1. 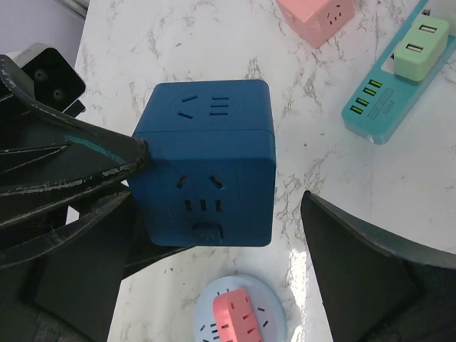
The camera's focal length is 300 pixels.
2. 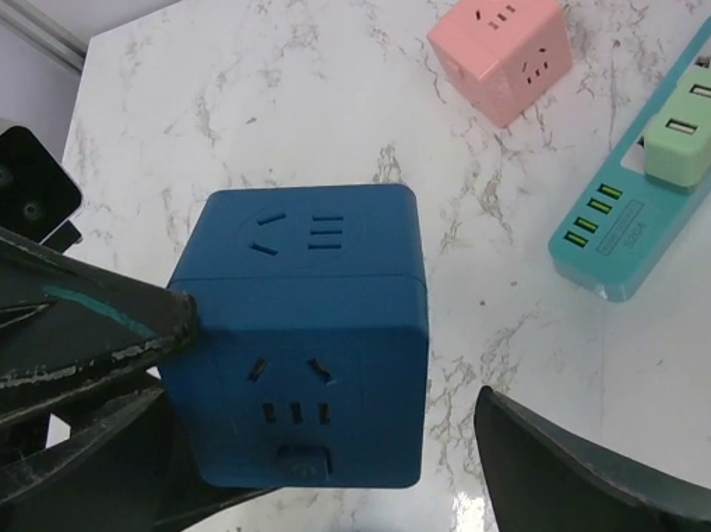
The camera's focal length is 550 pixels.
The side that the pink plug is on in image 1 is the right.
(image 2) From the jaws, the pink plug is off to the right as seen in the photo.
